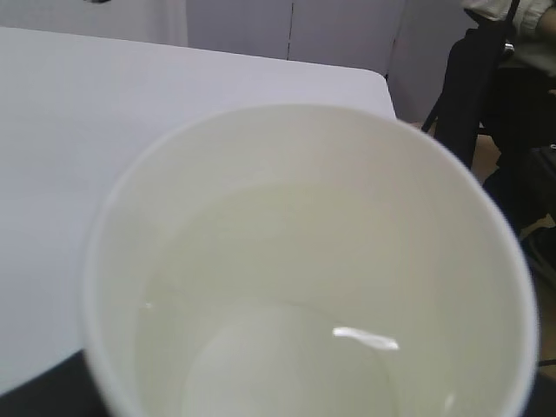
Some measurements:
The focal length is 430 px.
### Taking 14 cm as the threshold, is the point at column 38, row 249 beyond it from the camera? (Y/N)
Y

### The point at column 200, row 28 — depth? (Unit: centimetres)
The camera is 163.5 cm from the point at column 200, row 28.

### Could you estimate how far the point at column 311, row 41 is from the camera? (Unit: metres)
About 1.754 m from the camera.

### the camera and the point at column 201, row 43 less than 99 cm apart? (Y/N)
N

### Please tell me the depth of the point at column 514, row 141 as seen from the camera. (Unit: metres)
About 1.183 m.

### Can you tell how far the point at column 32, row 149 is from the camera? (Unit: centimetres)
Approximately 39.1 cm.

